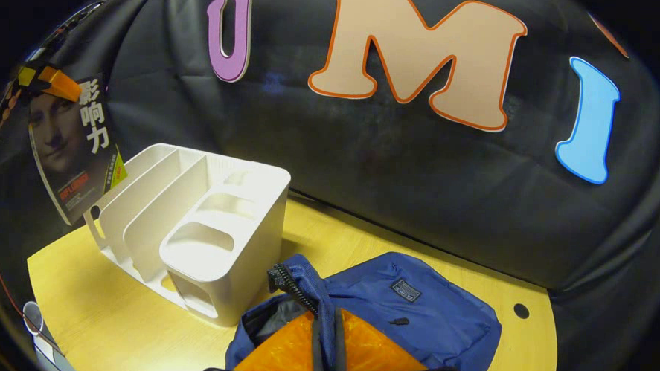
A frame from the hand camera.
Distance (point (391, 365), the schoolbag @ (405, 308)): 28.7 cm
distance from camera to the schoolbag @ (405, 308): 30.8 cm
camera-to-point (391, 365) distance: 6.8 cm
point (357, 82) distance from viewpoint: 39.6 cm
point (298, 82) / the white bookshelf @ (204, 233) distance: 38.2 cm
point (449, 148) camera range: 40.3 cm
